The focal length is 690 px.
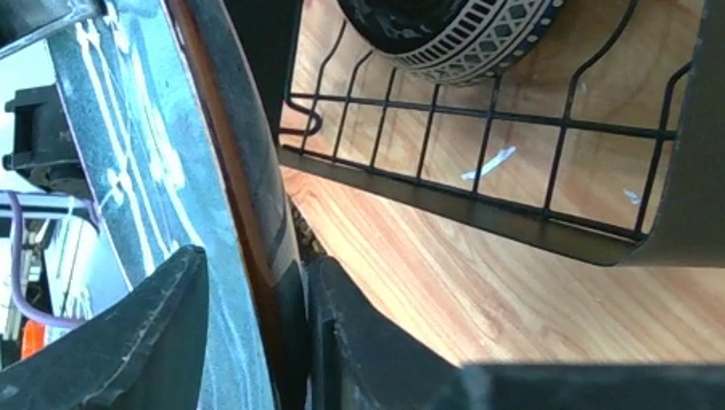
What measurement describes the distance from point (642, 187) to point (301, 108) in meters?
0.224

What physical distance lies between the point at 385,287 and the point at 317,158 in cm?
8.4

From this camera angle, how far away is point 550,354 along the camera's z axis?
0.907 feet

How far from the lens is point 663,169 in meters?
0.242

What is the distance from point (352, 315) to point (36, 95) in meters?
0.477

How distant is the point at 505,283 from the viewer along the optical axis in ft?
0.974

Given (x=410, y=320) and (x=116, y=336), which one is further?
(x=410, y=320)

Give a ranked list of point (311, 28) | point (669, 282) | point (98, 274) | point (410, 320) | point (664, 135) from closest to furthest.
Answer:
point (664, 135), point (669, 282), point (410, 320), point (311, 28), point (98, 274)

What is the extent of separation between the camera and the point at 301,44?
0.456 meters

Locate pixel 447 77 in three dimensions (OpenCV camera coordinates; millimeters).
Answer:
(32, -50, 273)

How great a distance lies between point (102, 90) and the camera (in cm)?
22.5

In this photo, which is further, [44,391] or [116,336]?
[116,336]

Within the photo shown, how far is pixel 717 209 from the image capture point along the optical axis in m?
0.177

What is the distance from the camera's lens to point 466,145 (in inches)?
12.45

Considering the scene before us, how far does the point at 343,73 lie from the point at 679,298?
9.26 inches

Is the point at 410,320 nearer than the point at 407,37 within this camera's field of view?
No

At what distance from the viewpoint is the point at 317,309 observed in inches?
4.43

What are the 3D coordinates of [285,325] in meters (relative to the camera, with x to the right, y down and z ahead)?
(-0.014, 0.022, 0.124)

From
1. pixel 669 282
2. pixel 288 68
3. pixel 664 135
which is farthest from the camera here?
pixel 288 68

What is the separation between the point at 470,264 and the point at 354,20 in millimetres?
120

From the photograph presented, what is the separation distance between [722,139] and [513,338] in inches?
5.59

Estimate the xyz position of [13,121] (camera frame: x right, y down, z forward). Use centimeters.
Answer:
(-26.6, -6.4, 49.6)

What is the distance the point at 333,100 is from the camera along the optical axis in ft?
1.256
